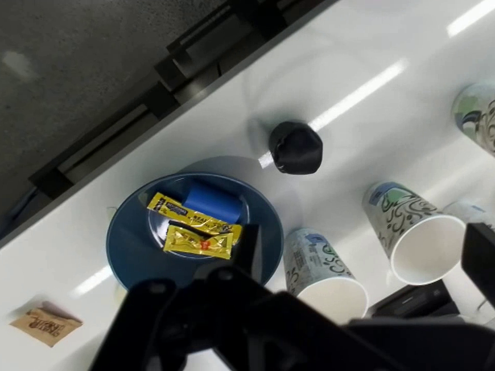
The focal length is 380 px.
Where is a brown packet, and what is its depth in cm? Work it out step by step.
Pixel: (46, 326)
Endpoints: (37, 339), (55, 306)
Size in the image = √((55 − 37)² + (339 − 306)²) = 38 px
Physical size ≈ 4.6 cm
Depth = focal length × physical size ÷ size in the image = 380 × 4.6 ÷ 38 = 46.0 cm
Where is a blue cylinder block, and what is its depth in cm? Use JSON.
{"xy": [213, 202], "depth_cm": 40.6}
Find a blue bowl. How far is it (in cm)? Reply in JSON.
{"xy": [138, 262], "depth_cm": 41.3}
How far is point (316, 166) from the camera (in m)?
0.389
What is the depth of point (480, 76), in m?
0.433
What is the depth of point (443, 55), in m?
0.413
